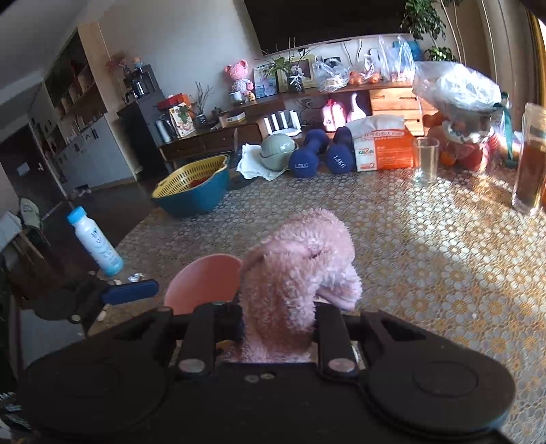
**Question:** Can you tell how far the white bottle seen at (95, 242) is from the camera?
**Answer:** That's 16.4 inches.

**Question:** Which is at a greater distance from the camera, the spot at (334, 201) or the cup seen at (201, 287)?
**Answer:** The spot at (334, 201) is the more distant one.

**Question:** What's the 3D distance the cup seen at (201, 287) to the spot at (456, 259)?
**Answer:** Roughly 12.0 inches.

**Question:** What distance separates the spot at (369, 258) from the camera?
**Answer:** The camera is 12.2 inches from the spot at (369, 258).

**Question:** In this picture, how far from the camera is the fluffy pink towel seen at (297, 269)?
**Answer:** Maybe 3.6 inches.

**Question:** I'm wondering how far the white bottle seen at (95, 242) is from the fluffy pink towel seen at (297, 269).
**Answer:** Around 18.7 inches.

